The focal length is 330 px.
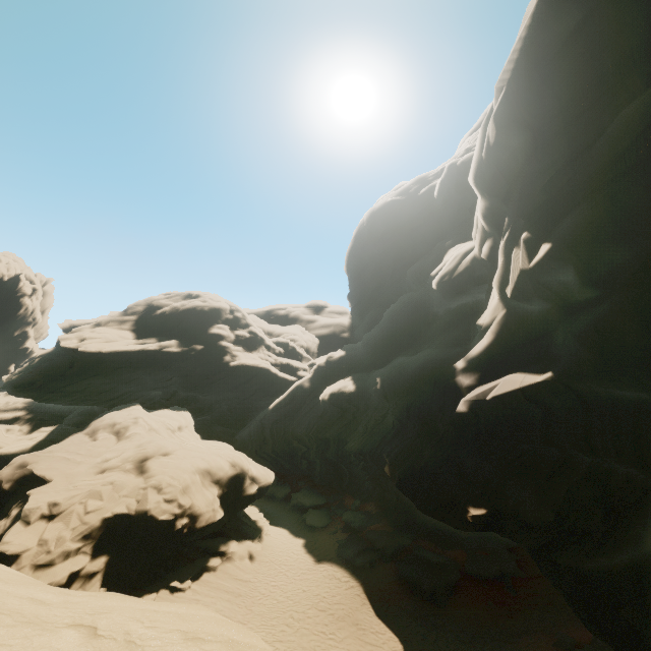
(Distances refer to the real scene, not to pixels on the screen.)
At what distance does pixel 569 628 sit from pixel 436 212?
49.4 meters

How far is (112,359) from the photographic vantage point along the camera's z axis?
35906mm

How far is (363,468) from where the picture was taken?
3091cm

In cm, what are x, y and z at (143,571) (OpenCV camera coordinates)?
(-994, 1344, 1781)

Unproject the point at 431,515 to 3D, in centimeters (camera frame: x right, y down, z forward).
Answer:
(620, 1107, 1900)

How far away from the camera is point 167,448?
24.6 metres

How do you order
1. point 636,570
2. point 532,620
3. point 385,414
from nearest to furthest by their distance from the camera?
point 636,570 → point 532,620 → point 385,414

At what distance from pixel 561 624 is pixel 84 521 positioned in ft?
89.7

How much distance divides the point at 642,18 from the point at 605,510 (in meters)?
19.9

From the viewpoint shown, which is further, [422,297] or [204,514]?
[422,297]

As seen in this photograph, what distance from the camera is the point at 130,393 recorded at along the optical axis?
42094mm

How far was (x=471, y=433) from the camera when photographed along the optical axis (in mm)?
21109

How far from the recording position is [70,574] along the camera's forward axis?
53.0ft

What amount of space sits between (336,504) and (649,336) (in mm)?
30620

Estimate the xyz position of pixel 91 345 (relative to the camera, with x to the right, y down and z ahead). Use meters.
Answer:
(-24.63, 2.08, 34.19)

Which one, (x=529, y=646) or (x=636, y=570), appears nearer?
(x=636, y=570)

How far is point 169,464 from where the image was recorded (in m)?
23.0

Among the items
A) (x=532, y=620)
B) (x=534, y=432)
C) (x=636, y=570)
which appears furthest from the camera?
(x=532, y=620)

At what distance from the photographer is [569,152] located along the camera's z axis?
1527cm

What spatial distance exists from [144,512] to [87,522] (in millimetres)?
2799

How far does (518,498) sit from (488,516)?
1965mm

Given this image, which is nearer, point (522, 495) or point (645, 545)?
point (645, 545)

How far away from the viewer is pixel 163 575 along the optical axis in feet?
61.6
